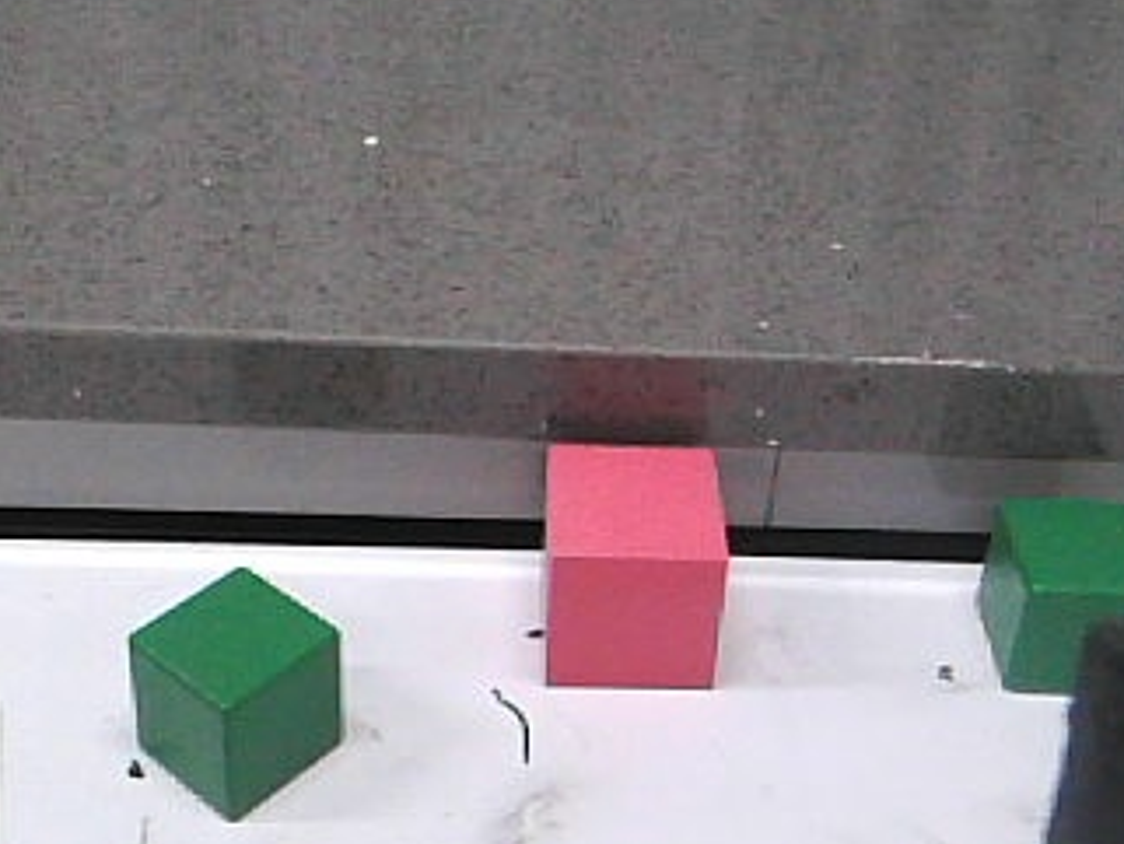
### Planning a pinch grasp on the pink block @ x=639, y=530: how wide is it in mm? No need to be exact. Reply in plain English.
59 millimetres or so.

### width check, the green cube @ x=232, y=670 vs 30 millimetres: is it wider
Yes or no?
yes

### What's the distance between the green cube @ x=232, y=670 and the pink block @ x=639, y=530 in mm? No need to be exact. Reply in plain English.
It comes to 140 millimetres.

